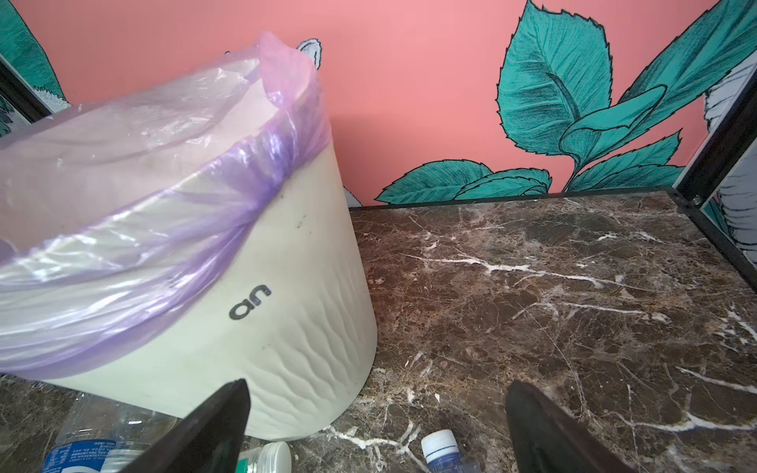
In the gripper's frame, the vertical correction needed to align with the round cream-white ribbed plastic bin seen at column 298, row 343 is 5.7 cm down.
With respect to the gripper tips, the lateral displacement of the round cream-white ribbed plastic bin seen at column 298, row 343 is 5.3 cm to the left.
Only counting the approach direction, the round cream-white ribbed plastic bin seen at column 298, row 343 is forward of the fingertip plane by 7.8 cm.
